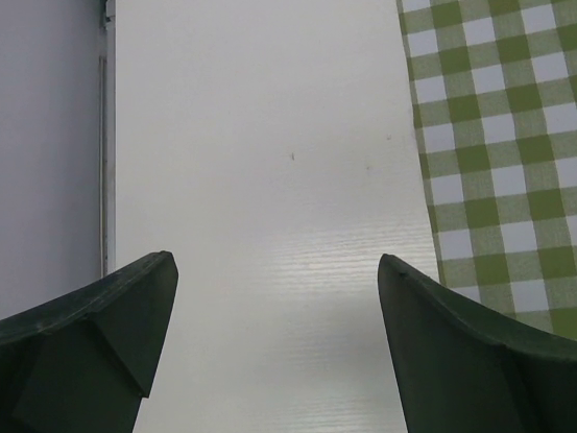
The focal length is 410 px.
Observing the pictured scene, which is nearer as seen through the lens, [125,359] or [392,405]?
[125,359]

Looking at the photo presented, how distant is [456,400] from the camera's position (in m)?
0.078

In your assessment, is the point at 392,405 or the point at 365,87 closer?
the point at 392,405

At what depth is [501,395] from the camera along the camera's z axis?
0.061 metres

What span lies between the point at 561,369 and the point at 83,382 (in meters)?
0.085

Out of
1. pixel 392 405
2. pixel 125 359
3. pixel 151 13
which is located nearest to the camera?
pixel 125 359

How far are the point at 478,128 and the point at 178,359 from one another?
34.6 cm

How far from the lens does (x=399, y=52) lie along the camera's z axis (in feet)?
1.264

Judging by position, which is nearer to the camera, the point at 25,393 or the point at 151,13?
the point at 25,393

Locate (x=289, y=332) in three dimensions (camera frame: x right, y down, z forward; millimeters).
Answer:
(1, 104, 367)

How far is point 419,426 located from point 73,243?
16.48 inches

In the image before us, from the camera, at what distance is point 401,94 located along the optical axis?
1.241 ft

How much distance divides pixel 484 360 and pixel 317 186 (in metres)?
0.321

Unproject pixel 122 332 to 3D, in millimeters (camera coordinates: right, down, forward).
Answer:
(-42, 29, 103)

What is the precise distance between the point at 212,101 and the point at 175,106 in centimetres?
4.2

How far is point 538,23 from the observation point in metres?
0.360

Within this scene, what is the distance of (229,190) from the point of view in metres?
0.403

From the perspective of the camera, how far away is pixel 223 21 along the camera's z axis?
1.438 feet

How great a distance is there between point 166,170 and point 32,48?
0.589 ft

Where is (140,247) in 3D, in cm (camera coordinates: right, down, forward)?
(-15.1, 3.2, 41.6)

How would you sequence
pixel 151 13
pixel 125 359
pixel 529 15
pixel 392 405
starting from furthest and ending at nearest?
pixel 151 13 → pixel 529 15 → pixel 392 405 → pixel 125 359

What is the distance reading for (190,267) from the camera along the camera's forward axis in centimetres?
39.9

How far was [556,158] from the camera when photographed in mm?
337
